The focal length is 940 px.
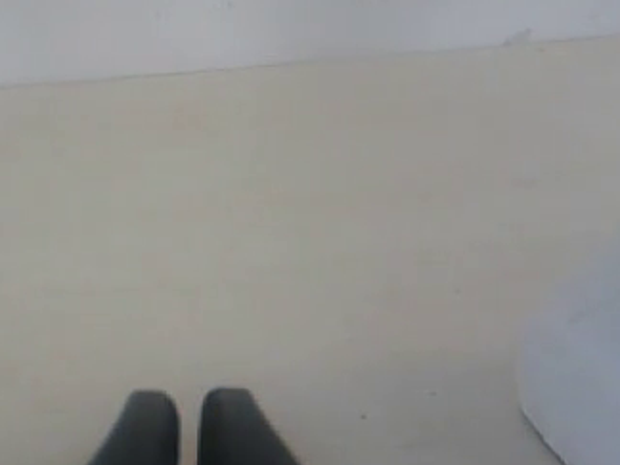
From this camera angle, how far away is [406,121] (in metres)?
0.62

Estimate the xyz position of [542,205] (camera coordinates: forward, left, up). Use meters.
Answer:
(0.531, -0.125, 0.014)

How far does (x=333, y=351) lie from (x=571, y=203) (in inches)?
7.43

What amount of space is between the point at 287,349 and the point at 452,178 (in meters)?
0.19

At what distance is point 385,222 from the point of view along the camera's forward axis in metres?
0.51

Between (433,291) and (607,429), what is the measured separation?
14.6 cm

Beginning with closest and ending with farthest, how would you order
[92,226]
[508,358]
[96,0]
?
1. [508,358]
2. [92,226]
3. [96,0]

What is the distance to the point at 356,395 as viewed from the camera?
392mm

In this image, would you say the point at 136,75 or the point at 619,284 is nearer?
the point at 619,284

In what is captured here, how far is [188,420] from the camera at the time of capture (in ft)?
0.34

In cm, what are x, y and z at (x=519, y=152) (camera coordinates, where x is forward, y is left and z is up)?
(58.7, -12.4, 4.8)

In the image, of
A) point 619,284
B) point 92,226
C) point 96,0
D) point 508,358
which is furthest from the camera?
point 96,0

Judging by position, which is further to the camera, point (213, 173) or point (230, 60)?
point (230, 60)

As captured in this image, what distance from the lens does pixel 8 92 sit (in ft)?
2.11

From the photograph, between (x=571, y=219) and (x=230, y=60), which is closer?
(x=571, y=219)

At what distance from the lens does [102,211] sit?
51.2cm

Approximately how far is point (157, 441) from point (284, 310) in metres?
0.34

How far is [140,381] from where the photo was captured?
1.288ft

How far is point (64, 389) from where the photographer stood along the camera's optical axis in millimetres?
386

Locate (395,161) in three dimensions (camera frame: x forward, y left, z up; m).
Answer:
(0.573, -0.050, 0.042)

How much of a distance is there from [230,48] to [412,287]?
0.29 m

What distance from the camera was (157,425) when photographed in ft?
0.33

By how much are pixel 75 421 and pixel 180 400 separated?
0.914 ft
